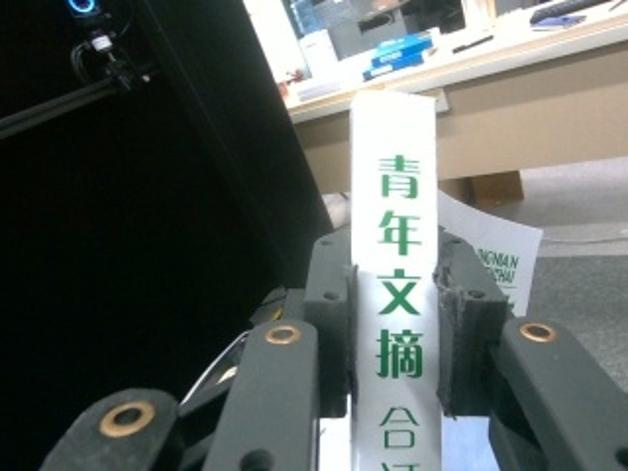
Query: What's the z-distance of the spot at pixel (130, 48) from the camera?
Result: 1.22 meters
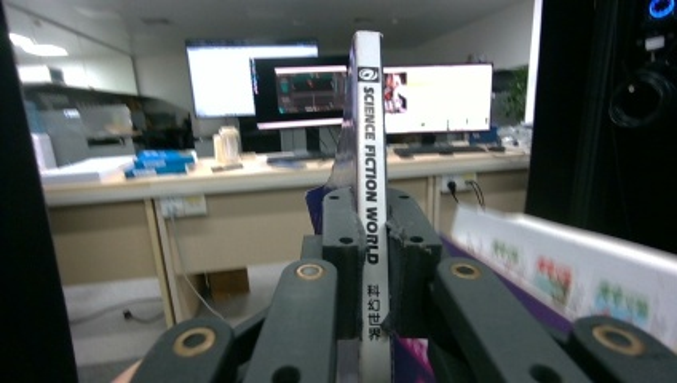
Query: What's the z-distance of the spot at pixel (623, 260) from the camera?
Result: 0.16 meters
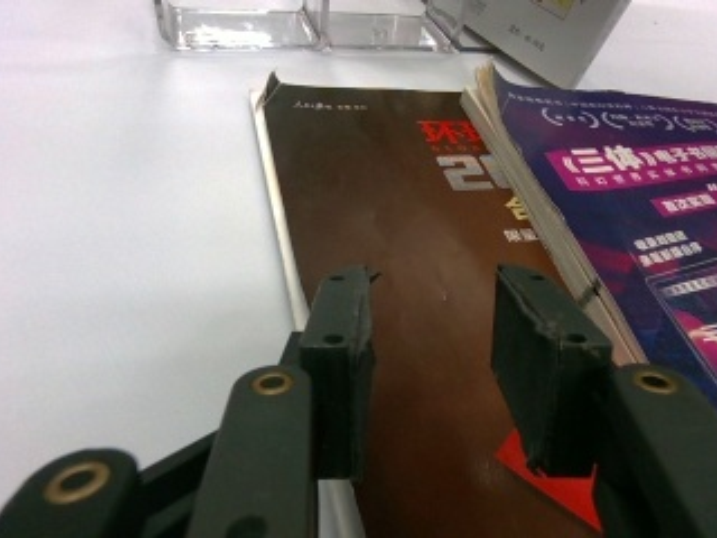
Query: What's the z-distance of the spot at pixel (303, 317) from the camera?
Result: 0.14 meters
